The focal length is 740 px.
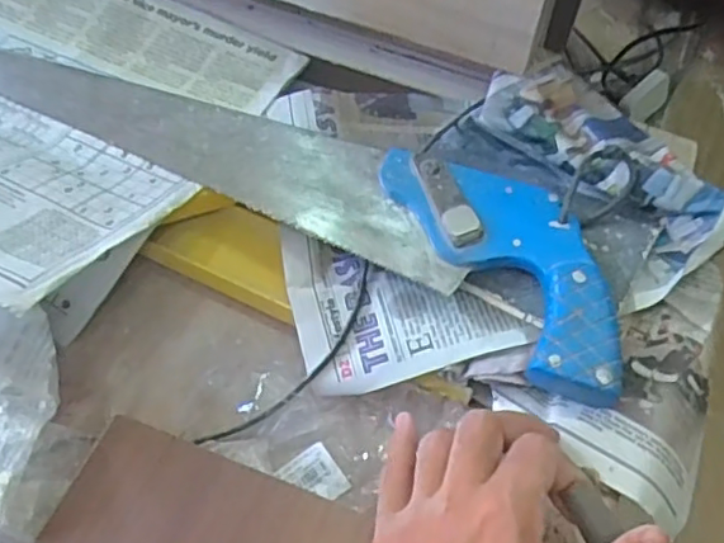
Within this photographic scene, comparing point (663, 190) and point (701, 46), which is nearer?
point (663, 190)

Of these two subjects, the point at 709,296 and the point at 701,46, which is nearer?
the point at 709,296

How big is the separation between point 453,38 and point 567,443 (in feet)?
0.809

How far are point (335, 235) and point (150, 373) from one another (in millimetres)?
136

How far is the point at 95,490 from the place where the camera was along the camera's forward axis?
1.253 feet

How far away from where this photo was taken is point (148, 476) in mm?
381

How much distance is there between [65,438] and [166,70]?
0.817 feet

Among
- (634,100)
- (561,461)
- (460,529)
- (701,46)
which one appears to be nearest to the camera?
(460,529)

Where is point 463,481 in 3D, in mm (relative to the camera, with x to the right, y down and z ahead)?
(44, 90, 320)

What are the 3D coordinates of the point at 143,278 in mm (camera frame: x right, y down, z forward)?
(-138, 4, 471)

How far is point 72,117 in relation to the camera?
482mm

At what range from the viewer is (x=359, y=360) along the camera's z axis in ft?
1.385

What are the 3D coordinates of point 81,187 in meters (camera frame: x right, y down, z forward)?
(-0.164, -0.049, 0.438)

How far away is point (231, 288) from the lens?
458 mm

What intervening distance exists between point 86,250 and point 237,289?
95 millimetres

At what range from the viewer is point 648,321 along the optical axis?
418mm

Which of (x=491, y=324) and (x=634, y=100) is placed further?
(x=634, y=100)

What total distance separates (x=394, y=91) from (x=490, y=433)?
0.265 meters

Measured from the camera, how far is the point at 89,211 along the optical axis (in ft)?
1.388

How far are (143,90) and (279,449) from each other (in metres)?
0.250

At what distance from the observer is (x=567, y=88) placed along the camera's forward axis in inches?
18.01

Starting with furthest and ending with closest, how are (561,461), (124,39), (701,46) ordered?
(701,46), (124,39), (561,461)

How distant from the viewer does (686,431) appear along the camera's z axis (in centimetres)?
38.8
